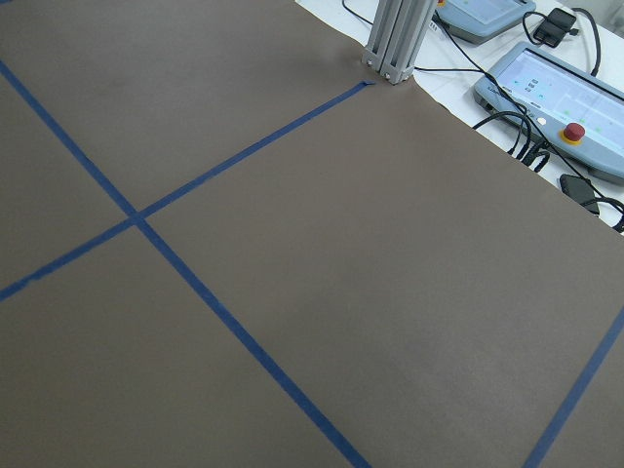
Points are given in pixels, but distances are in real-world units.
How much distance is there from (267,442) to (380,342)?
0.127 m

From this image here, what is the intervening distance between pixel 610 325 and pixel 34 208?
571 millimetres

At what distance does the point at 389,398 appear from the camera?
0.375m

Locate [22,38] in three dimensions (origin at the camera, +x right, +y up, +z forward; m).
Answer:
(-0.358, 0.239, 0.553)

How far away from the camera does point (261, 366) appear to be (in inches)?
14.71

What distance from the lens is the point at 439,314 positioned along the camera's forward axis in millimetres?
425

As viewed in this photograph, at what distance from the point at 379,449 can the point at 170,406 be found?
166 mm

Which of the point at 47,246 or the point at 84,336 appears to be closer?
the point at 84,336

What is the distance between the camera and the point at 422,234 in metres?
0.475

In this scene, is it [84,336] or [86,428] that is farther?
[84,336]

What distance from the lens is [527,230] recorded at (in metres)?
0.500

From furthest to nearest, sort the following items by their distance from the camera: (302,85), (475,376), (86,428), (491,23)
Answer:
(491,23) > (302,85) > (475,376) > (86,428)

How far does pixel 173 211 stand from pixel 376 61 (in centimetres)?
34.1

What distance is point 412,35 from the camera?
21.35 inches

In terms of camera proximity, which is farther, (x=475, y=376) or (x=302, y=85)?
(x=302, y=85)

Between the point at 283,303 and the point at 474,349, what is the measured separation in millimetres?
179

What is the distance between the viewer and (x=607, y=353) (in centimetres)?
42.9

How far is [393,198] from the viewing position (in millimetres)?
497

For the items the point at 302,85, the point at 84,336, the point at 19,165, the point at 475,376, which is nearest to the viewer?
the point at 84,336

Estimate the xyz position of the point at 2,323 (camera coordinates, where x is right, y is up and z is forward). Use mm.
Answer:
(-250, -73, 361)

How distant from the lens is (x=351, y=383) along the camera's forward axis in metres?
0.377

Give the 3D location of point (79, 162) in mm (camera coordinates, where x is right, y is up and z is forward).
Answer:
(-239, 72, 461)

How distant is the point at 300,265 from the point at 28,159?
29.5 cm
